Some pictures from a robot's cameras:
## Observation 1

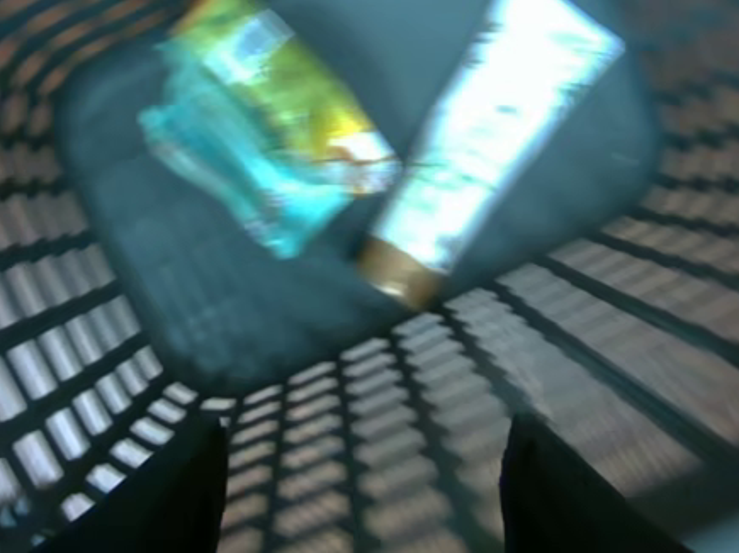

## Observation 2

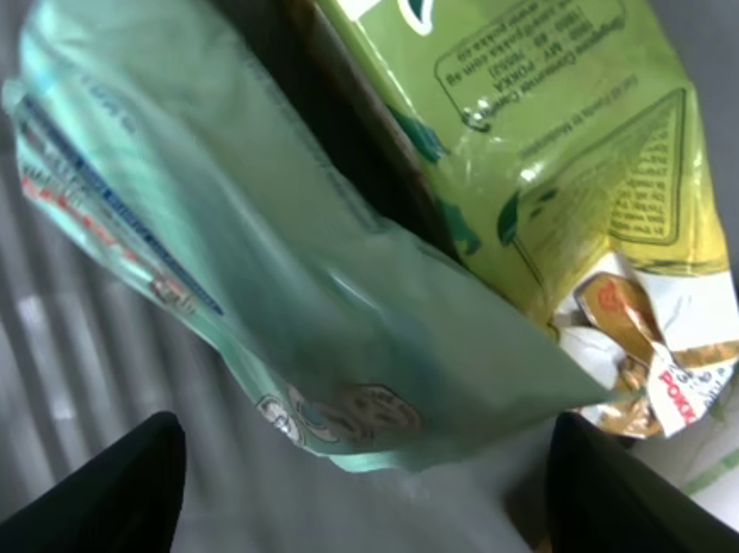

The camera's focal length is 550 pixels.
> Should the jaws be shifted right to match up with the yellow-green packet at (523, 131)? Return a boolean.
True
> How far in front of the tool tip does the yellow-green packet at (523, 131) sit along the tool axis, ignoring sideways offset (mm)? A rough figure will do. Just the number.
7
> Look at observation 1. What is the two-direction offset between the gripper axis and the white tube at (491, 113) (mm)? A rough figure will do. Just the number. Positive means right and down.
(+82, -1)
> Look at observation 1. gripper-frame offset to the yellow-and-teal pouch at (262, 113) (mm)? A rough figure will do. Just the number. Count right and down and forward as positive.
(-50, -8, +229)
